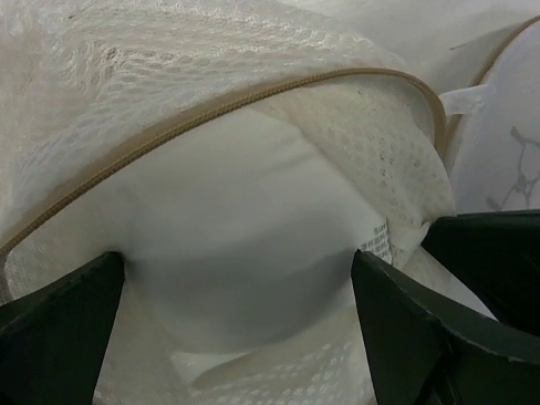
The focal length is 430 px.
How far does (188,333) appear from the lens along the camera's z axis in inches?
5.92

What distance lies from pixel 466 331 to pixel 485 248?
3.04 inches

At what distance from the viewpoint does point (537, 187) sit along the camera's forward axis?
23.8 cm

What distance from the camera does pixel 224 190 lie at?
136 mm

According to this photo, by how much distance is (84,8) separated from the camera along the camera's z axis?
14.7 cm

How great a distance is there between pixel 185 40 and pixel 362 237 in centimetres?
9.0

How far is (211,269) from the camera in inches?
5.56

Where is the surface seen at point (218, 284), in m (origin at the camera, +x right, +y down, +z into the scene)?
(-0.017, 0.027, 0.144)

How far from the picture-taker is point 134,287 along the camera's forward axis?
5.70 inches

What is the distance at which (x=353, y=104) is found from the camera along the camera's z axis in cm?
14.1

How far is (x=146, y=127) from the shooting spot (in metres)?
0.126

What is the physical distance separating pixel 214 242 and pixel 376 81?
7.6 cm

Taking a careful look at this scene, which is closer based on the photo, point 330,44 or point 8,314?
point 8,314

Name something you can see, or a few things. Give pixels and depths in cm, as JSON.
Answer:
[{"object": "laundry bag", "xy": [72, 63], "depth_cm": 14.1}, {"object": "white bra", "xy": [238, 207], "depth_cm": 13.7}]

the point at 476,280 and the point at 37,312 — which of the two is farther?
the point at 476,280

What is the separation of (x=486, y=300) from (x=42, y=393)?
0.144m

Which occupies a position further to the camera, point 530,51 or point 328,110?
point 530,51

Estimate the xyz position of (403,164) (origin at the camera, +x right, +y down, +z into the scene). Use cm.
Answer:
(4.6, -1.3, 15.0)
